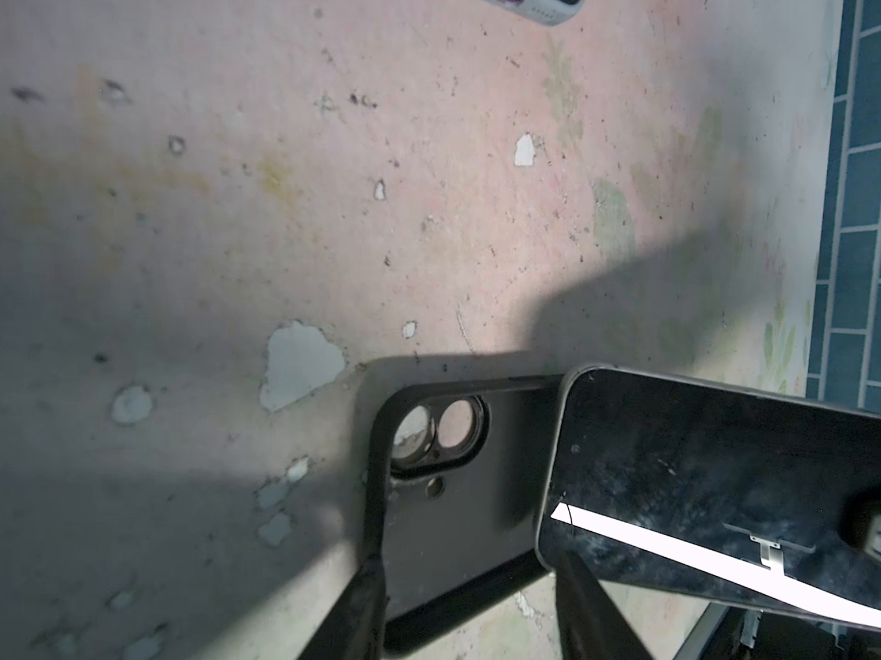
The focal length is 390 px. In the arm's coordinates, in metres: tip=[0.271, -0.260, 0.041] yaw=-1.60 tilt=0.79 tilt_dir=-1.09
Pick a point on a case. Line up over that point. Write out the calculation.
Case: pixel (470, 507)
Where the gripper would land: (404, 523)
Gap right in the image: about 0.025 m
Gap up in the image: about -0.004 m
Image right, in the arm's axes = (cos(yaw), sin(yaw)) = (cos(-1.60), sin(-1.60)) = (-0.029, -1.000)
Image up, in the arm's axes = (-sin(yaw), cos(yaw)) = (1.000, -0.029)
Move = gap right * image right + gap up * image up = 0.025 * (-0.029, -1.000) + (-0.004) * (1.000, -0.029) = (-0.005, -0.025) m
Target = tip + move = (0.271, -0.260) + (-0.005, -0.025) = (0.266, -0.285) m
Length of the move = sqrt((-0.005)^2 + (-0.025)^2) = 0.025 m
Lined up before the move (within 0.02 m)? 0.025 >= 0.02, so no
